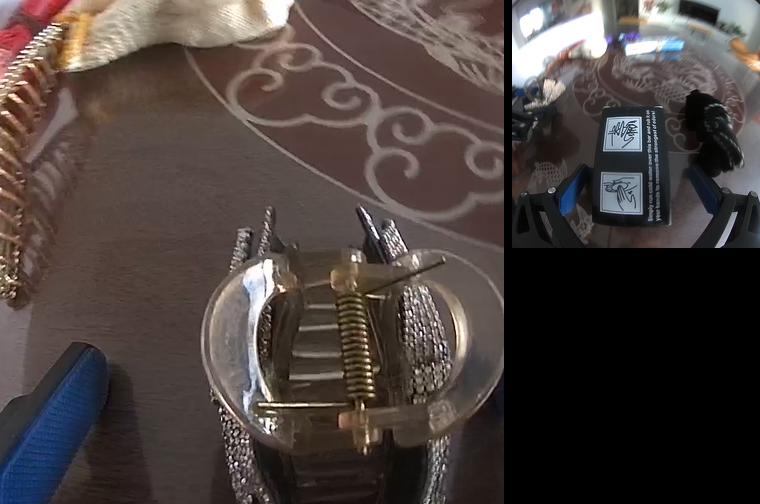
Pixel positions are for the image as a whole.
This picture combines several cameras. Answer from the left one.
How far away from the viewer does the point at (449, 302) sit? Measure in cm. 8.0 cm.
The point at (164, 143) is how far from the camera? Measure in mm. 164 mm.
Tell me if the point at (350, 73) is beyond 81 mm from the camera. Yes.
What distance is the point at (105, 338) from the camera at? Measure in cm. 13.2 cm.
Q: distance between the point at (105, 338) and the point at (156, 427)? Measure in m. 0.031 m.
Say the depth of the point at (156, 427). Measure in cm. 11.9 cm.
